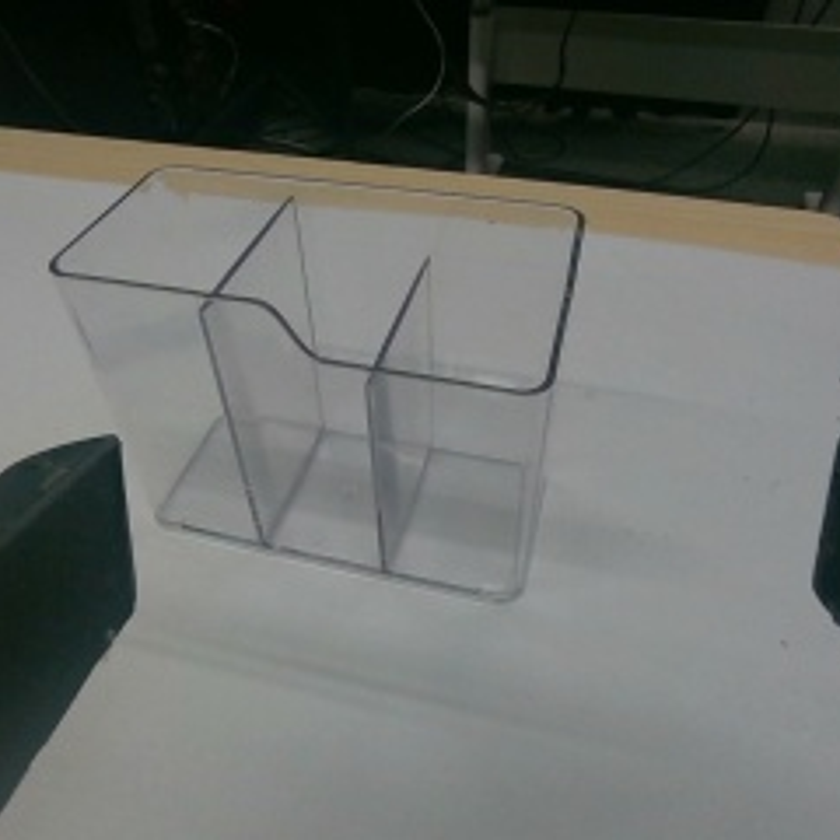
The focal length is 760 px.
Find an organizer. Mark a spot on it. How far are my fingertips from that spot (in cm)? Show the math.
Where the fingertips would meet: pixel (461, 463), depth: about 11.2 cm
Organizer: pixel (323, 320), depth: about 25.2 cm
Ahead = object depth - fingertip depth = 25.2 - 11.2 = 14.0 cm
Right of the fingertips: about -3.4 cm
Down from the fingertips: about -3.9 cm
Distance = sqrt(ahead^2 + right^2 + down^2) = sqrt(14.0^2 + (-3.4)^2 + (-3.9)^2) = 14.9 cm
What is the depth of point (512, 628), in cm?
22.9
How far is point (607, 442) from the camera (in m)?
0.282
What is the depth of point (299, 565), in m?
0.247
